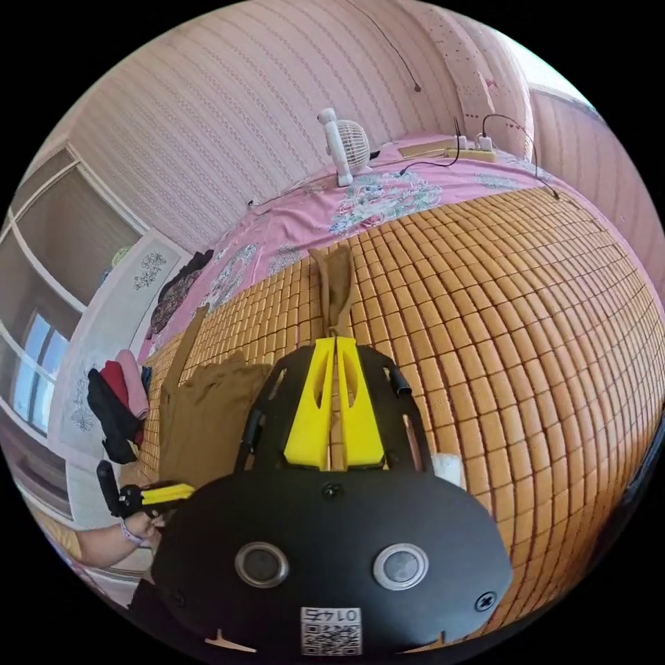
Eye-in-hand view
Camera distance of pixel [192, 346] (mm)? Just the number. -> 521
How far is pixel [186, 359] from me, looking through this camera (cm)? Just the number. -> 50.3
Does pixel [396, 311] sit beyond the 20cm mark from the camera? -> Yep.
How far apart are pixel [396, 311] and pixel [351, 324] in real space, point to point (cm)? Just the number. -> 6.8
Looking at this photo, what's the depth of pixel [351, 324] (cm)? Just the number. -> 28.4
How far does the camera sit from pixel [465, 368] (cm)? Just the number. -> 18.3
